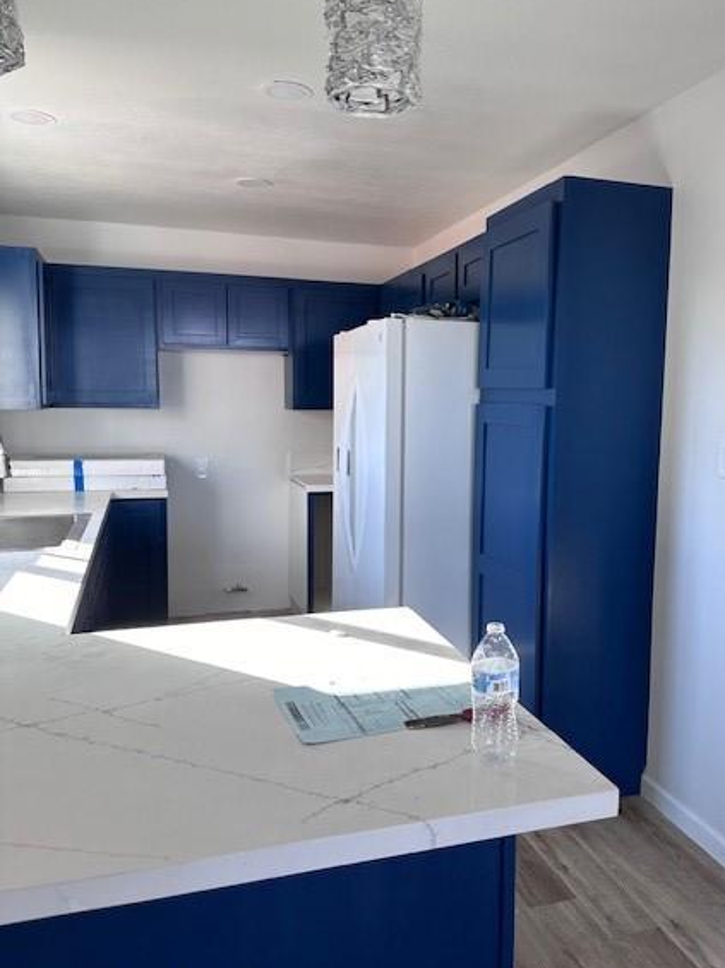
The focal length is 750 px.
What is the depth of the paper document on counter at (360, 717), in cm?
120.3
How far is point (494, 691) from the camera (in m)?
1.162
